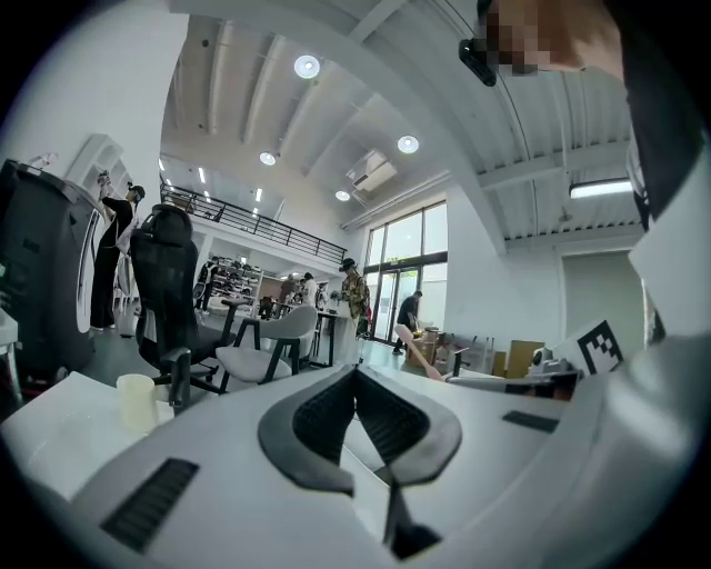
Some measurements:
[request] Please tell me the depth of the spot at (x=454, y=222) as seen from the camera. Reply in plain English.
[reply] It's about 3.63 m away.
[request] Please tell me the depth of the spot at (x=390, y=152) as seen from the camera. Reply in plain English.
[reply] It's about 3.96 m away.
[request] Please tell me the depth of the spot at (x=436, y=323) as seen from the camera. Reply in plain English.
[reply] It's about 3.82 m away.
[request] Please tell me the depth of the spot at (x=299, y=178) as seen from the camera. Reply in plain English.
[reply] It's about 5.32 m away.
[request] Please tell me the depth of the spot at (x=467, y=181) as seen from the camera. Reply in plain English.
[reply] It's about 1.45 m away.
[request] Please tell me the depth of the spot at (x=376, y=323) as seen from the camera. Reply in plain English.
[reply] It's about 5.25 m away.
[request] What's the as-the-crow-flies distance from the spot at (x=390, y=152) to the spot at (x=467, y=181)? Reply in plain English.
[reply] approx 3.60 m
[request] From this vantage point, how far off is the spot at (x=460, y=372)? Reply in plain English.
[reply] It's roughly 0.98 m from the lens.
